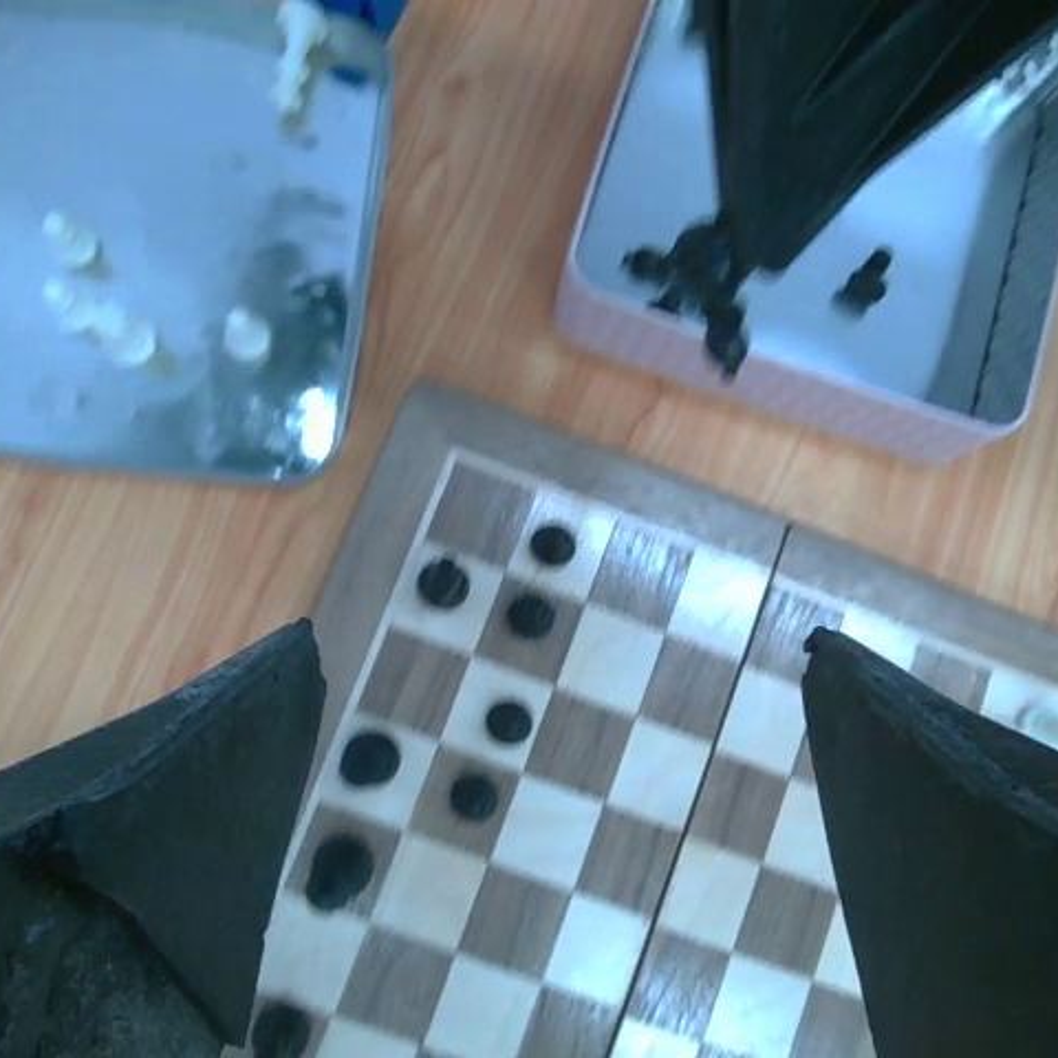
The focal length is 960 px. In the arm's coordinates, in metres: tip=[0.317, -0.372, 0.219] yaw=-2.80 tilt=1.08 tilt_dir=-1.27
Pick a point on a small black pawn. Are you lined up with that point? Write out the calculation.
Small black pawn: pixel (472, 794)
Where the gripper would land, going straight down: (519, 686)
Error right in the picture ~ -0.015 m
Error up in the picture ~ -0.035 m
Picture right, in the arm's axes = (cos(yaw), sin(yaw)) = (cos(-2.80), sin(-2.80)) = (-0.942, -0.335)
Picture up, in the arm's axes = (-sin(yaw), cos(yaw)) = (0.335, -0.942)
Move = error right * picture right + error up * picture up = -0.015 * (-0.942, -0.335) + (-0.035) * (0.335, -0.942) = (0.002, 0.038) m
New position = tip + move = (0.317, -0.372) + (0.002, 0.038) = (0.319, -0.334) m
Distance to move = sqrt(0.002**2 + 0.038**2) = 0.038 m
Lined up (within 0.02 m)? 0.038 >= 0.02, so no
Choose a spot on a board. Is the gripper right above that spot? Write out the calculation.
Board: pixel (556, 898)
Where the gripper would land, going straight down: (519, 686)
Error right in the picture ~ 0.013 m
Error up in the picture ~ -0.070 m
Picture right, in the arm's axes = (cos(yaw), sin(yaw)) = (cos(-2.80), sin(-2.80)) = (-0.942, -0.335)
Picture up, in the arm's axes = (-sin(yaw), cos(yaw)) = (0.335, -0.942)
Move = error right * picture right + error up * picture up = 0.013 * (-0.942, -0.335) + (-0.070) * (0.335, -0.942) = (-0.036, 0.062) m
New position = tip + move = (0.317, -0.372) + (-0.036, 0.062) = (0.281, -0.310) m
Distance to move = sqrt((-0.036)**2 + 0.062**2) = 0.072 m
Lined up (within 0.02 m)? 0.072 >= 0.02, so no
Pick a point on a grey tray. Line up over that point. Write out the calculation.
Grey tray: pixel (109, 122)
Where the gripper would land, going straight down: (519, 686)
Error right in the picture ~ -0.159 m
Error up in the picture ~ 0.208 m
Picture right, in the arm's axes = (cos(yaw), sin(yaw)) = (cos(-2.80), sin(-2.80)) = (-0.942, -0.335)
Picture up, in the arm's axes = (-sin(yaw), cos(yaw)) = (0.335, -0.942)
Move = error right * picture right + error up * picture up = -0.159 * (-0.942, -0.335) + 0.208 * (0.335, -0.942) = (0.219, -0.143) m
New position = tip + move = (0.317, -0.372) + (0.219, -0.143) = (0.536, -0.515) m
Distance to move = sqrt(0.219**2 + (-0.143)**2) = 0.262 m
Lined up before the move (within 0.02 m)? 0.262 >= 0.02, so no
